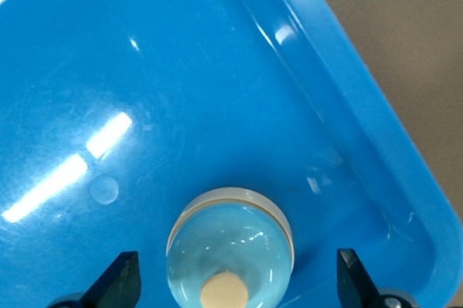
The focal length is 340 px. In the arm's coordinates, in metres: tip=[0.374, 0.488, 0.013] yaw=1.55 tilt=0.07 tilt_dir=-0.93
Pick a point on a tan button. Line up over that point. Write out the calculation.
Tan button: pixel (224, 297)
Where the gripper would land: (237, 256)
Offset right in the picture ≈ -0.003 m
Offset up in the picture ≈ -0.006 m
Picture right, in the arm's axes = (cos(yaw), sin(yaw)) = (cos(1.55), sin(1.55)) = (0.021, 1.000)
Picture up, in the arm's axes = (-sin(yaw), cos(yaw)) = (-1.000, 0.021)
Move = offset right · picture right + offset up · picture up = -0.003 · (0.021, 1.000) + (-0.006) · (-1.000, 0.021) = (0.006, -0.003) m
Target = tip + move = (0.374, 0.488) + (0.006, -0.003) = (0.380, 0.485) m
Length of the move = √(0.006² + (-0.003)²) = 0.007 m
Lined up already (within 0.02 m)? 0.007 < 0.02, so yes
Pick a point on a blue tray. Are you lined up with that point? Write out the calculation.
Blue tray: pixel (372, 124)
Where the gripper would land: (237, 256)
Offset right in the picture ≈ 0.059 m
Offset up in the picture ≈ 0.066 m
Picture right, in the arm's axes = (cos(yaw), sin(yaw)) = (cos(1.55), sin(1.55)) = (0.021, 1.000)
Picture up, in the arm's axes = (-sin(yaw), cos(yaw)) = (-1.000, 0.021)
Move = offset right · picture right + offset up · picture up = 0.059 · (0.021, 1.000) + 0.066 · (-1.000, 0.021) = (-0.065, 0.060) m
Target = tip + move = (0.374, 0.488) + (-0.065, 0.060) = (0.309, 0.548) m
Length of the move = √((-0.065)² + 0.060²) = 0.088 m
Lined up (within 0.02 m)? 0.088 ≥ 0.02, so no
